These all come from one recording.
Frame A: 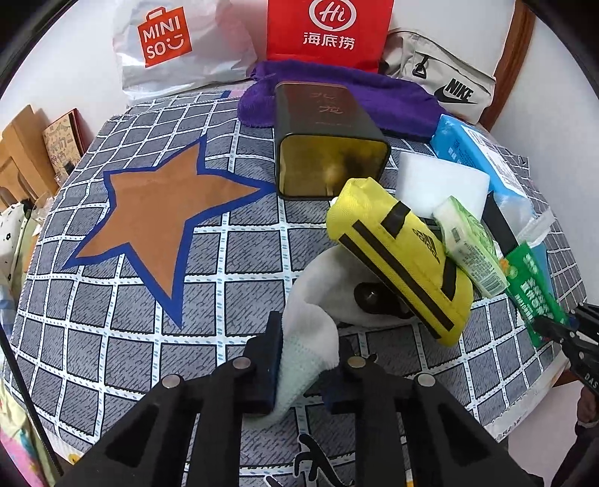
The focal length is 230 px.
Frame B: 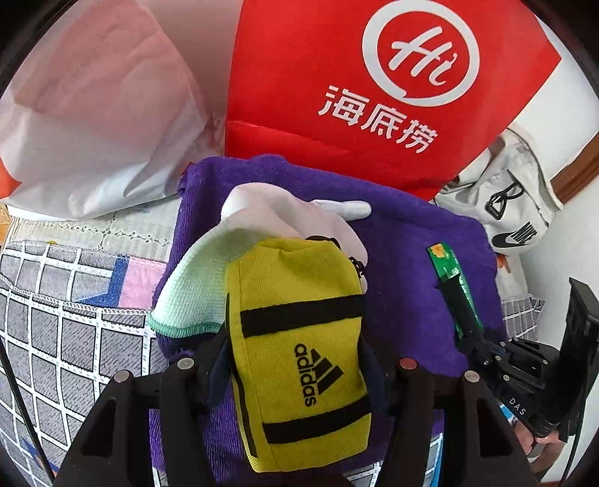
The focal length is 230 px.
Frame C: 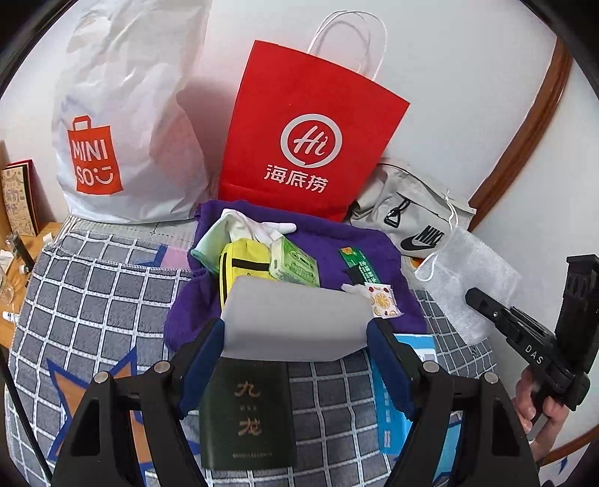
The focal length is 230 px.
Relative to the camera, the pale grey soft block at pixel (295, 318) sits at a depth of 109 mm.
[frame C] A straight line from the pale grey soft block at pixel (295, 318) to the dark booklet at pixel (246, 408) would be 108 mm long.
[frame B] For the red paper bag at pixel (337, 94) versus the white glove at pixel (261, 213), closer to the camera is the white glove.
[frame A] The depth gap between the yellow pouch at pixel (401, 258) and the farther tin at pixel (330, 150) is 35 mm.
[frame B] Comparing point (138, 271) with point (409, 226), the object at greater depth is point (409, 226).
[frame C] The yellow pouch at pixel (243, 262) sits 270 mm from the camera.
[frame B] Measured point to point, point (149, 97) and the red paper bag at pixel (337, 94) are 120 mm apart.
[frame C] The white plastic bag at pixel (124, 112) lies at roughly 139 mm from the camera.
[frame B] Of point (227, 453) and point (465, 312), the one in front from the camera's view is point (227, 453).
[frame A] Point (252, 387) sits 70 mm from the camera.
